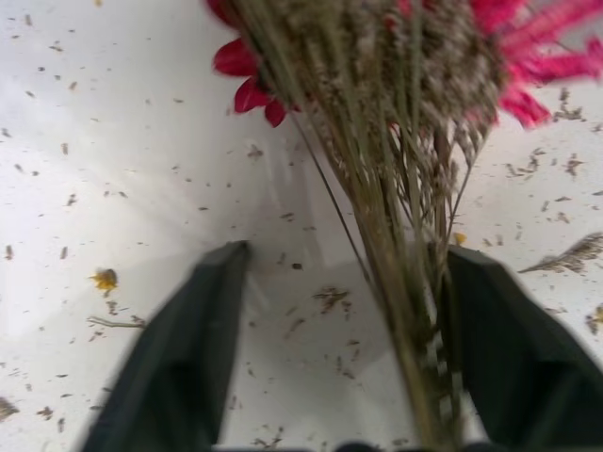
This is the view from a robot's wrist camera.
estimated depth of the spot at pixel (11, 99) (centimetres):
11
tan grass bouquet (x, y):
(396, 245)
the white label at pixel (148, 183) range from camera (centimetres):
not in the image
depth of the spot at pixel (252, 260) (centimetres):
11
